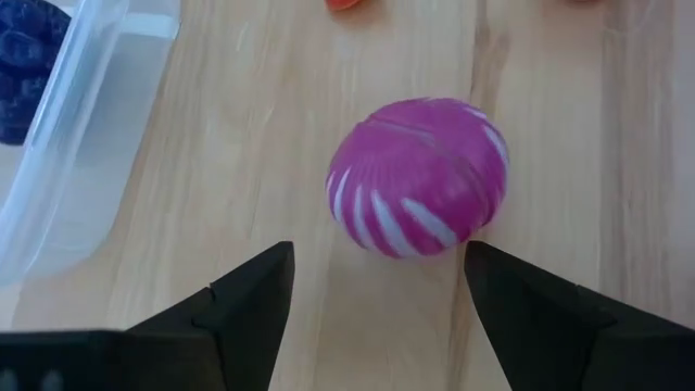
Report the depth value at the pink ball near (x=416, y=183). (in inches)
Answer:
3.5 inches, roughly.
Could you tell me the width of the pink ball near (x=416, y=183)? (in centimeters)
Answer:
I'd put it at 4.9 centimeters.
